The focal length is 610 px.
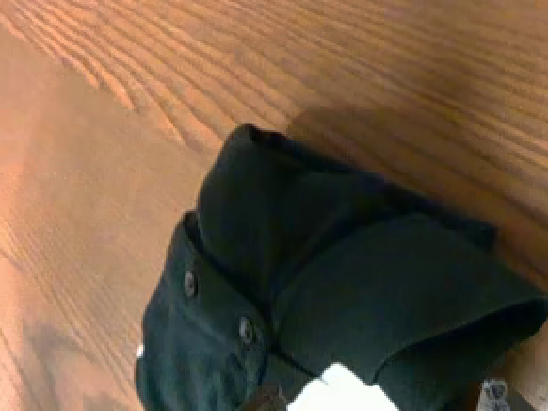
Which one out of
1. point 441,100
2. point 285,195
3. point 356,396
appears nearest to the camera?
point 356,396

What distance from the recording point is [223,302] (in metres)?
0.271

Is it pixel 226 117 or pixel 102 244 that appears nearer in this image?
pixel 226 117

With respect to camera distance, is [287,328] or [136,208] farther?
[136,208]

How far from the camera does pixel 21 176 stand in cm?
61.7

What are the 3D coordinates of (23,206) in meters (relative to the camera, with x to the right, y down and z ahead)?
(-0.225, 0.001, 0.607)

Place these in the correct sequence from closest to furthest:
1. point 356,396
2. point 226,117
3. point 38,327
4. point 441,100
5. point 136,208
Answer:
point 356,396, point 441,100, point 226,117, point 136,208, point 38,327

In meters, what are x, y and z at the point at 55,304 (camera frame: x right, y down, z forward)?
(-0.177, 0.082, 0.544)

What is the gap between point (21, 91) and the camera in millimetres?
640

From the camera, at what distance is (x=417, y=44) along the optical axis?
12.17 inches

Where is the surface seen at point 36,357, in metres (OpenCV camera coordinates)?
(-0.196, 0.129, 0.557)

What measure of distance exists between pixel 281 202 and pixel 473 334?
0.334ft

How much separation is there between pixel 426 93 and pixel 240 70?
14.8cm

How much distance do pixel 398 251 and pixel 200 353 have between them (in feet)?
0.349

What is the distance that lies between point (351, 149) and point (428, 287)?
13.0 cm

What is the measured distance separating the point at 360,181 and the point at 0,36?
21.78 inches

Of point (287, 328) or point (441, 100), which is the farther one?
point (441, 100)

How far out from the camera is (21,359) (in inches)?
22.68

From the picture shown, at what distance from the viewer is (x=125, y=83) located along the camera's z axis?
506 mm

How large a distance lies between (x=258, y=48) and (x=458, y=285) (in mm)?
235

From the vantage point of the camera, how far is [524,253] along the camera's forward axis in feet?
0.837

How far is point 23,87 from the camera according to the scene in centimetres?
63.7

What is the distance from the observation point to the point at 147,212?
0.463m
